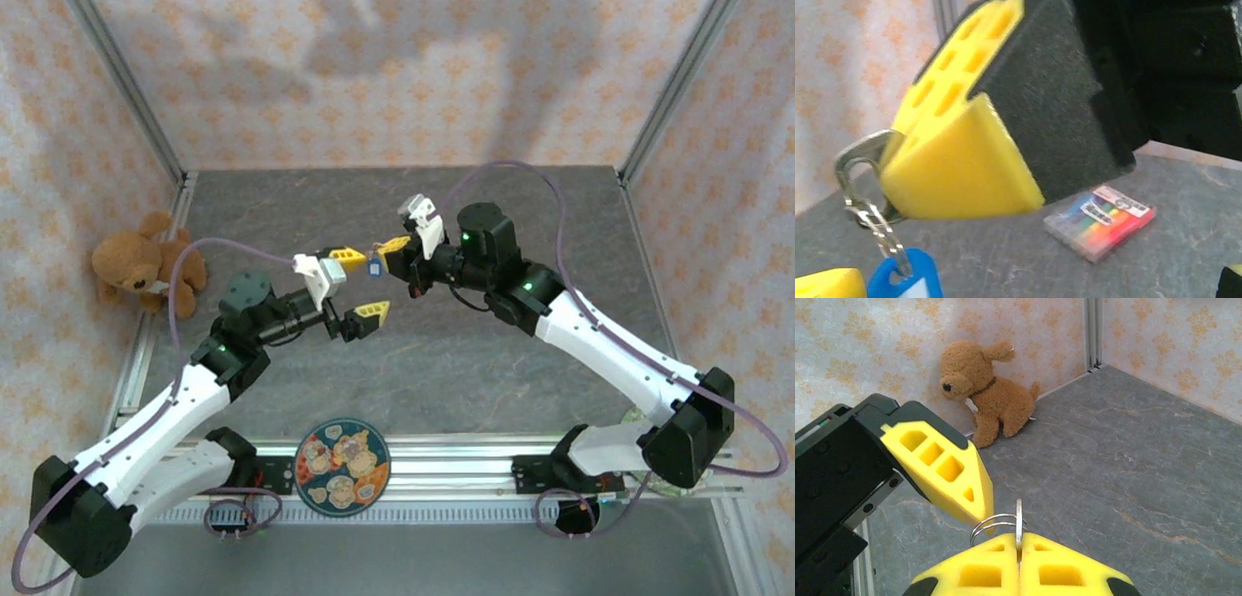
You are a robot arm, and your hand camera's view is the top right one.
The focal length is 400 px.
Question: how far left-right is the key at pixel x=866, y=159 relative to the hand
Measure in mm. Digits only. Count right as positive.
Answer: -45

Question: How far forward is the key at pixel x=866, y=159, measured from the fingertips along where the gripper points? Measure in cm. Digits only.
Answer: 2.1

